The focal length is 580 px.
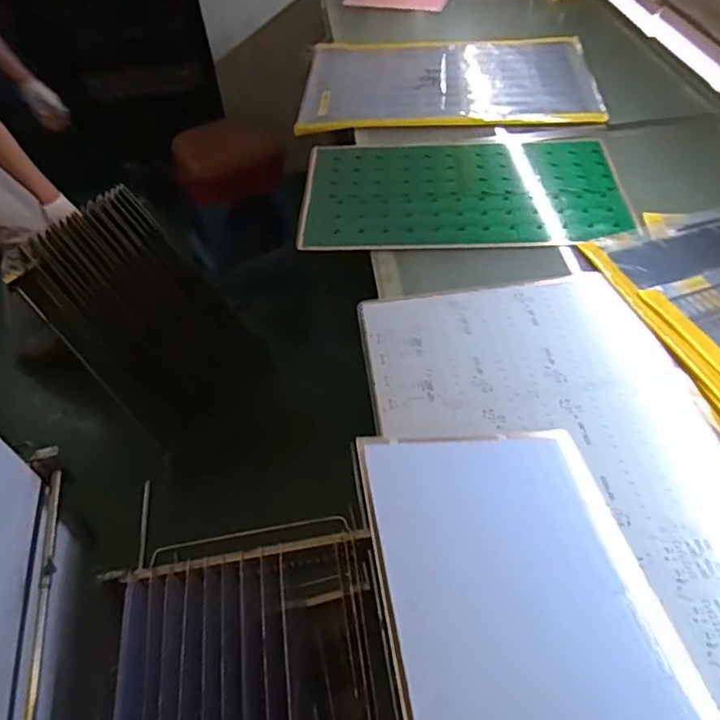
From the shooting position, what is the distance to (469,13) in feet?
5.817

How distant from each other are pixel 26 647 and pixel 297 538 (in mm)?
380

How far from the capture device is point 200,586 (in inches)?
33.16

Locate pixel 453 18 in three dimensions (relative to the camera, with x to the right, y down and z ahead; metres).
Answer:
(0.290, -1.063, 1.793)

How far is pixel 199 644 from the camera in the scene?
790 millimetres

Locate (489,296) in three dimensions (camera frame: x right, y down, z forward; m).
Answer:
(0.200, -0.099, 0.894)

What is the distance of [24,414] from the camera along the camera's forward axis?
1.646 m

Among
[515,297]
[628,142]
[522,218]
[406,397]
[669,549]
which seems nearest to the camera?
[669,549]

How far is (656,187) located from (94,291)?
3.948 ft

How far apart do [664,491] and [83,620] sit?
3.052 ft

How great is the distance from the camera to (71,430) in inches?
65.58

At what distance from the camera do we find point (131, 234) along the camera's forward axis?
1329 millimetres

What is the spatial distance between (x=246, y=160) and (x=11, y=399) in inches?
37.40

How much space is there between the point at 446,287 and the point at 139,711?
718mm

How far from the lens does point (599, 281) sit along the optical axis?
0.895 meters

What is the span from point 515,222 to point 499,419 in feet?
1.315

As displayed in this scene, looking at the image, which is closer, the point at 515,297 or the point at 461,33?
the point at 515,297

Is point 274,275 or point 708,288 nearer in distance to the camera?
point 708,288

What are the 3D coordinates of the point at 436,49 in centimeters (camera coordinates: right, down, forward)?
(19.3, -78.0, 144.8)

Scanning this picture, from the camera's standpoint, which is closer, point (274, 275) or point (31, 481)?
point (31, 481)

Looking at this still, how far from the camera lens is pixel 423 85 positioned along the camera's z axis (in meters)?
1.314

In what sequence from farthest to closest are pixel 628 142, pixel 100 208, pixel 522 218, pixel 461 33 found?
pixel 461 33 → pixel 100 208 → pixel 628 142 → pixel 522 218

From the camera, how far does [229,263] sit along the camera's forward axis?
1.651 meters
